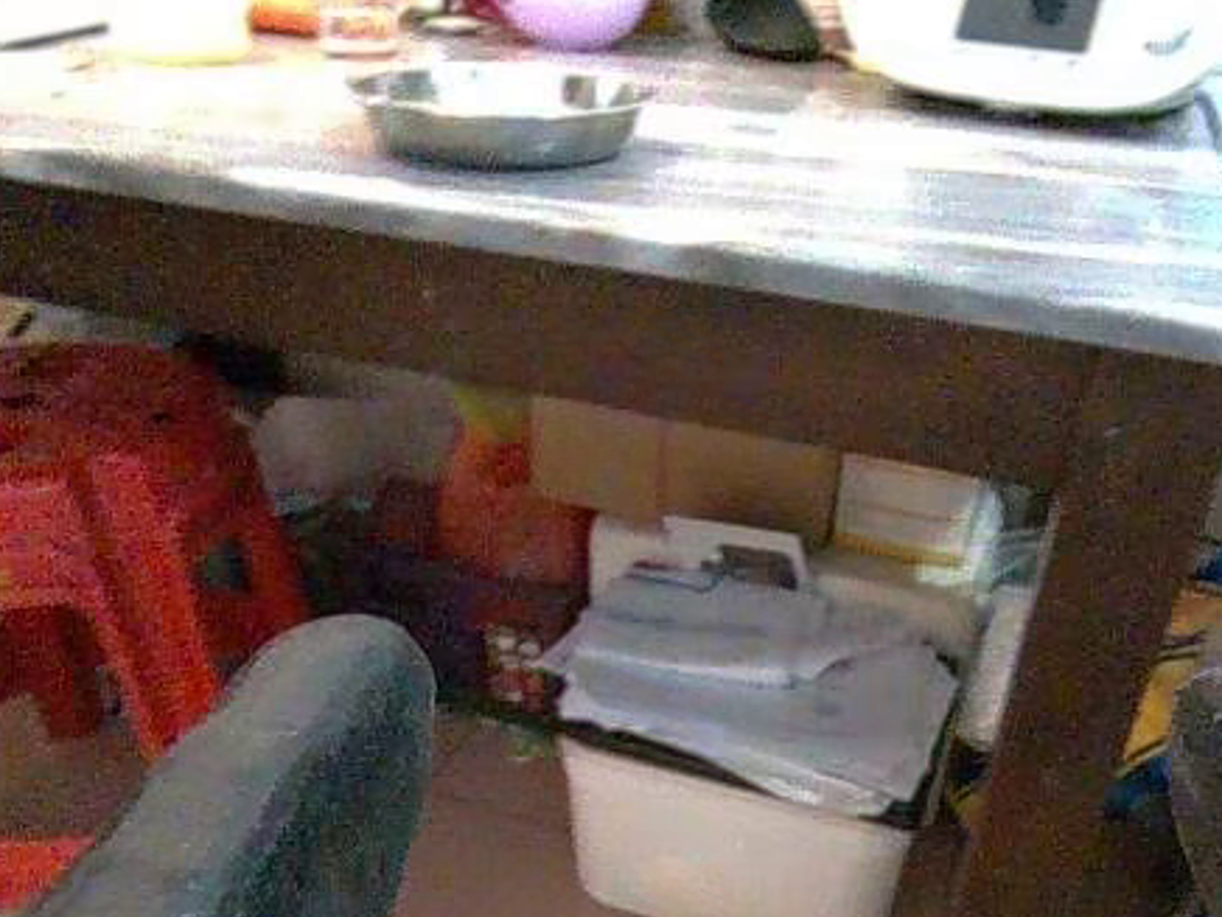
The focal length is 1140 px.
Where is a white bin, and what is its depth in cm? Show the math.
Position in the image: (741, 795)
Endpoints: (569, 819), (891, 908)
Apparent size = sqrt((891 - 569)**2 + (908 - 819)**2) = 334 px
True size ~ 29.6 cm
Distance from the camera = focal length * true size / apparent size = 1140 * 29.6 / 334 = 101.0 cm
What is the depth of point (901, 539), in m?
1.09
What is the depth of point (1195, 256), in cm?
50.4
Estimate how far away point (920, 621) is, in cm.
104.8
